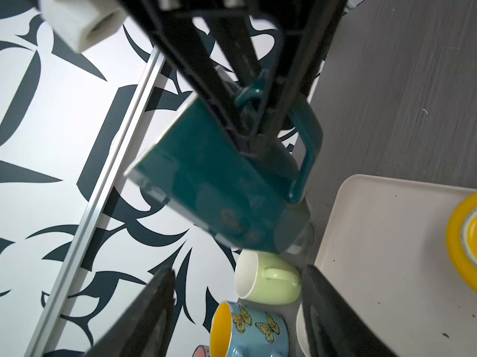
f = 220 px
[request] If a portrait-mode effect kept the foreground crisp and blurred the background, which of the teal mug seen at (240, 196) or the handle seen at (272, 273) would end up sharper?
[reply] the teal mug
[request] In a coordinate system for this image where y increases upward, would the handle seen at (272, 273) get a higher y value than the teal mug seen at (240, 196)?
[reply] no
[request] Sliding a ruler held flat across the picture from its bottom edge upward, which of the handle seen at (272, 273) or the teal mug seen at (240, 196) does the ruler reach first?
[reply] the handle
